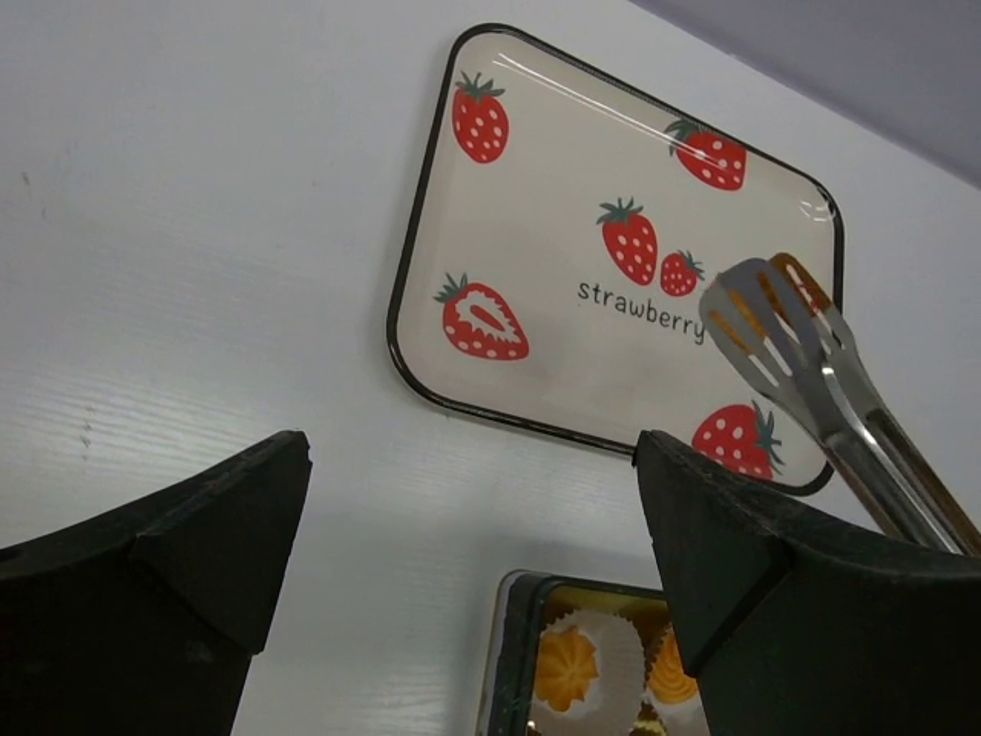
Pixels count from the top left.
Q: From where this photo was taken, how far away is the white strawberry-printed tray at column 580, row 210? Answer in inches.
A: Maybe 16.3 in.
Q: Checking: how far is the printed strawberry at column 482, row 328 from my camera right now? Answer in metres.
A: The depth is 0.369 m.
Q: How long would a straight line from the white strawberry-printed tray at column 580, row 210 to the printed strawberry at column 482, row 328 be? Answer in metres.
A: It comes to 0.117 m.
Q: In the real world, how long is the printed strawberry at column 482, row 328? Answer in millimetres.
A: About 64 mm.
